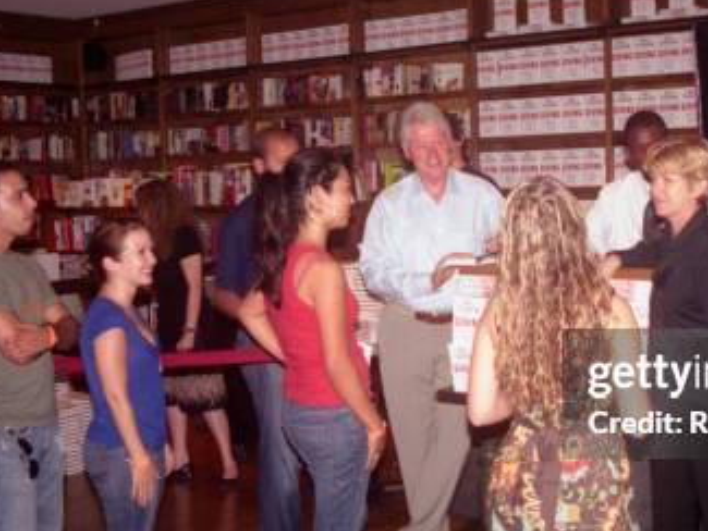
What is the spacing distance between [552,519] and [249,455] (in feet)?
13.3

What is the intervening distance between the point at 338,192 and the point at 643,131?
1.97 m

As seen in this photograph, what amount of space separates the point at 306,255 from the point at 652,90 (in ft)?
13.7

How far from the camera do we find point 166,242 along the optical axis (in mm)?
5143

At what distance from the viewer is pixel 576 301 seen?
78.1 inches

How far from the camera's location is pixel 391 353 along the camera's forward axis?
378cm

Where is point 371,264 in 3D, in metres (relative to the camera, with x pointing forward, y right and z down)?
(3.80, 0.07, 0.00)

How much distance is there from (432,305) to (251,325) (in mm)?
777

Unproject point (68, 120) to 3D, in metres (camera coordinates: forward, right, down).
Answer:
(9.43, -2.63, -1.34)

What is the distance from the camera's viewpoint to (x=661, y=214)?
8.95 feet

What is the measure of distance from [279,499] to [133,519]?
833 millimetres

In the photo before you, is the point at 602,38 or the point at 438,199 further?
the point at 602,38

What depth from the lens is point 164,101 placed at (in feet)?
29.0

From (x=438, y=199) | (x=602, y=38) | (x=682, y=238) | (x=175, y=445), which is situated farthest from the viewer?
(x=602, y=38)

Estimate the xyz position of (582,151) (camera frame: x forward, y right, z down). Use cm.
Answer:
(652, 153, -77)

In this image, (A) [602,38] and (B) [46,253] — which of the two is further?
(B) [46,253]

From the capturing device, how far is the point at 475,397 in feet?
6.80

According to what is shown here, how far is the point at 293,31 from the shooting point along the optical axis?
8085 millimetres

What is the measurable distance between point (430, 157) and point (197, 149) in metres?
5.28

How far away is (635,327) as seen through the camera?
2032 mm

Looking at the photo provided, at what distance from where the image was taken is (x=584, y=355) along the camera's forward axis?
1978 mm

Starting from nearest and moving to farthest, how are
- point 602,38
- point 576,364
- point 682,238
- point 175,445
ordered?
point 576,364, point 682,238, point 175,445, point 602,38
